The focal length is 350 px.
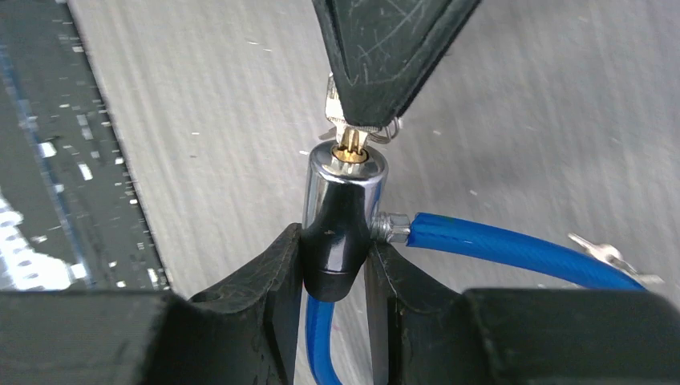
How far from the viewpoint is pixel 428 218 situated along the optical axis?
4.72 inches

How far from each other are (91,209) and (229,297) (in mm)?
249

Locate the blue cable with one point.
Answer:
[496,245]

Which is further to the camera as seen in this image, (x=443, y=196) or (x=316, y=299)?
(x=443, y=196)

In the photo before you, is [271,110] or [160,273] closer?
[271,110]

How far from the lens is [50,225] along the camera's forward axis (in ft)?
0.862

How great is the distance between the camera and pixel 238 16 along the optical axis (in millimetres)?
224

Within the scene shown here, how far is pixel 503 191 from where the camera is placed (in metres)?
0.218

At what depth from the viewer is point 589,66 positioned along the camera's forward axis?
0.201m

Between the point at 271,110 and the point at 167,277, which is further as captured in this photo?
the point at 167,277

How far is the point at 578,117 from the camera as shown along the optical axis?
20.6 cm

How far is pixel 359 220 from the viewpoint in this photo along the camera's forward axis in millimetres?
111

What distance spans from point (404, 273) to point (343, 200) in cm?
2.9

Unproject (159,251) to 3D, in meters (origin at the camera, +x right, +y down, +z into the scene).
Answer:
(-0.136, 0.043, 0.257)

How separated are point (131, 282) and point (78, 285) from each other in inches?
1.75

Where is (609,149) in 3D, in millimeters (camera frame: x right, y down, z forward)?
(161, -26, 206)

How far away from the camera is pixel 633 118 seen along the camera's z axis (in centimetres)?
20.2

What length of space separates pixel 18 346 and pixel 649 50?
10.99 inches
